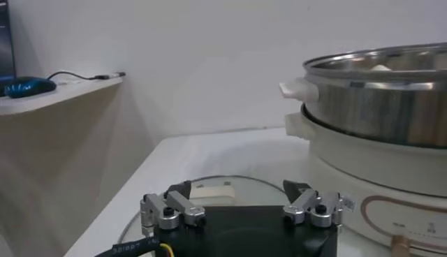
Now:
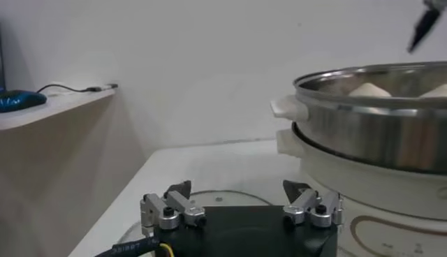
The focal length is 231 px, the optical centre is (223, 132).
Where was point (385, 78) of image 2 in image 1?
[398, 60]
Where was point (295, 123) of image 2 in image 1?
[304, 105]
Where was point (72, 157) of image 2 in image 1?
[81, 146]
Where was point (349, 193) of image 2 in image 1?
[360, 173]
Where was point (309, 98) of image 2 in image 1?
[320, 78]
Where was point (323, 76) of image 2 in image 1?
[333, 59]
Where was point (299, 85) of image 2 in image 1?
[309, 66]
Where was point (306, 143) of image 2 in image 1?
[316, 124]
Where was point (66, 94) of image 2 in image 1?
[74, 82]
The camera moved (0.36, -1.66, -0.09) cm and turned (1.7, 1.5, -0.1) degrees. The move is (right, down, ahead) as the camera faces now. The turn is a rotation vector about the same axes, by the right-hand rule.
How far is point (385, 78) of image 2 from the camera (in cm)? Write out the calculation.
Match in image 1: (398, 60)
Lens distortion: small
With the camera's turn undone = (398, 60) rotated by (-1.7, -1.5, 0.1) degrees = (387, 69)
Disparity in y = 69 − 78 = -9 px, too small to triangulate
Depth ≈ 42.8 cm
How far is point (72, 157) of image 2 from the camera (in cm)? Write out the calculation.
Match in image 1: (81, 146)
Lens distortion: small
With the camera's turn undone = (81, 146) rotated by (-1.7, -1.5, 0.1) degrees = (72, 153)
Disparity in y = 153 − 157 = -4 px, too small to triangulate
Depth ≈ 78.6 cm
